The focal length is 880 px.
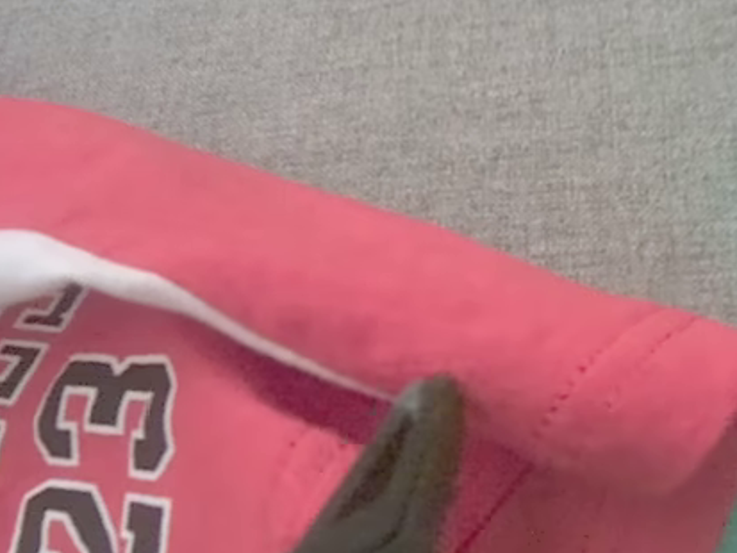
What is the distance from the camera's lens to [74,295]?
147 millimetres

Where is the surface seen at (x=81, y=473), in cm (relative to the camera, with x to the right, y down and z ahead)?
(-3.9, 2.8, 13.6)

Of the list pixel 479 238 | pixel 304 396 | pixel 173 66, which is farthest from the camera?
pixel 173 66

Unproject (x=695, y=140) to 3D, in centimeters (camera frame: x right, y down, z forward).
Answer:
(5.5, -2.4, 14.3)

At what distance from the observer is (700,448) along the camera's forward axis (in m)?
0.099

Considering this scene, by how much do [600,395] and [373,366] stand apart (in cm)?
2.8

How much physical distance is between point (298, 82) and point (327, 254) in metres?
0.075

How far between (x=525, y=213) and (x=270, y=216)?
4.5cm

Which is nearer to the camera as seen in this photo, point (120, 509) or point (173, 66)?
point (120, 509)

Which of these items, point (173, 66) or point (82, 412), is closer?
point (82, 412)

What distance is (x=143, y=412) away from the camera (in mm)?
130

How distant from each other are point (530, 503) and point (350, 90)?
0.306 feet

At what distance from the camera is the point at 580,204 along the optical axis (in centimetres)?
14.6

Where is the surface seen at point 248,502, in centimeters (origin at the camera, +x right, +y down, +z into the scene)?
(-1.4, 2.8, 11.3)

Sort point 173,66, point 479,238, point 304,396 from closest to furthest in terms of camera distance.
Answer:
point 304,396, point 479,238, point 173,66

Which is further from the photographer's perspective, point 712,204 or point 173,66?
point 173,66

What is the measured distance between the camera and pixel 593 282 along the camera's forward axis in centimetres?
13.9

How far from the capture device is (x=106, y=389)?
5.35 inches

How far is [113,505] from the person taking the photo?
0.428 feet

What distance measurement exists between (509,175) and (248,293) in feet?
0.194

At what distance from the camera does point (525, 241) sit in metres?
0.147

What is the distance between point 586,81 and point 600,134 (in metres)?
0.012

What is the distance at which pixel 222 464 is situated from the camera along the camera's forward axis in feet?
0.386
